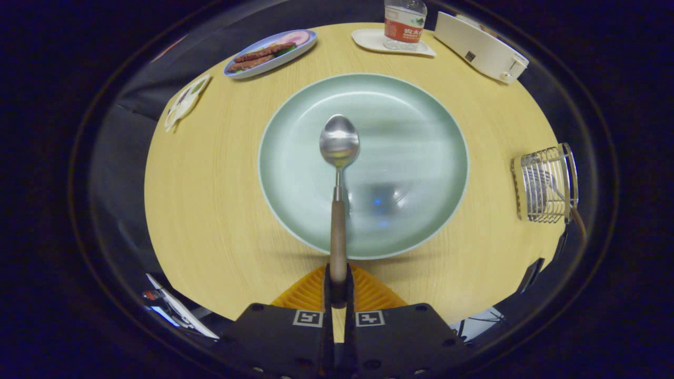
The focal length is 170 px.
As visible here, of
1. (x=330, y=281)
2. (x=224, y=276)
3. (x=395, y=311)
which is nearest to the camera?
(x=395, y=311)

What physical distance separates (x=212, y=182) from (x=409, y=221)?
0.869ft

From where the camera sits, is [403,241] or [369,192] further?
[369,192]

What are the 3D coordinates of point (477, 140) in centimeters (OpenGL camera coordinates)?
(17.5, 7.7, -15.4)

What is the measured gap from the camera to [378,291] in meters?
0.09

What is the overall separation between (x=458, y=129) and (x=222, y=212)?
0.31 meters

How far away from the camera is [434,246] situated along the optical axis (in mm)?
155

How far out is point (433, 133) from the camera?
155mm

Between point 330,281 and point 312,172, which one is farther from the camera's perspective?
point 312,172

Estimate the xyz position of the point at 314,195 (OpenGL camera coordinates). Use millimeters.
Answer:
(-28, -3, -170)

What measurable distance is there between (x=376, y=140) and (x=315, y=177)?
0.08 metres

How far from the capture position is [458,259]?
0.485 ft

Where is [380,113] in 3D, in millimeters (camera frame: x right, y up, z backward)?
(43, 101, -167)

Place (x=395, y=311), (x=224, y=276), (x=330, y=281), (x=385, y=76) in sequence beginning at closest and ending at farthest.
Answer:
(x=395, y=311) → (x=330, y=281) → (x=385, y=76) → (x=224, y=276)

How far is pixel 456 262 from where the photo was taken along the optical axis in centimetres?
14.8

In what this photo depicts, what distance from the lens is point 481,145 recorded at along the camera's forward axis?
0.502 feet

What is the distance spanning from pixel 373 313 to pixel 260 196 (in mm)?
179

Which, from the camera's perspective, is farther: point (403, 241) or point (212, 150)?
point (212, 150)

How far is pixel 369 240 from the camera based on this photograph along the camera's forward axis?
0.15 meters

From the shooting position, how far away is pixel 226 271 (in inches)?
7.32

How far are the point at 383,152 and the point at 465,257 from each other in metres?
0.17

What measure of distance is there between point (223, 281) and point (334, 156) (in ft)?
0.93

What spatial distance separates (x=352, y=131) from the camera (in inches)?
6.41
